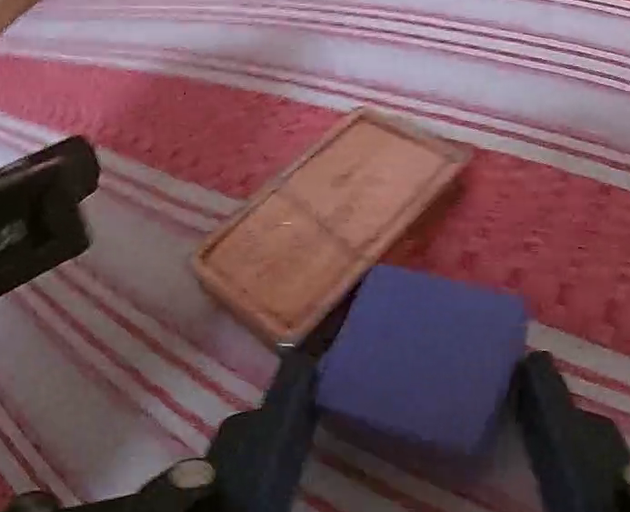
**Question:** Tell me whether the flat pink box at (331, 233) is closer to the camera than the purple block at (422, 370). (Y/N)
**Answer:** N

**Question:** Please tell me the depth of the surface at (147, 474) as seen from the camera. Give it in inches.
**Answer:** The depth is 5.4 in.

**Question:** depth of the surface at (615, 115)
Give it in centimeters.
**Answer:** I'd say 16.6 cm.

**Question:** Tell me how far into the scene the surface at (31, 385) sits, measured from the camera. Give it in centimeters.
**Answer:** Depth: 16.5 cm.

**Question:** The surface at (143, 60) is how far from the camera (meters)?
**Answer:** The depth is 0.277 m.

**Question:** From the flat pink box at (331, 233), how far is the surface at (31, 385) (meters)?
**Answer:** They're about 0.113 m apart.

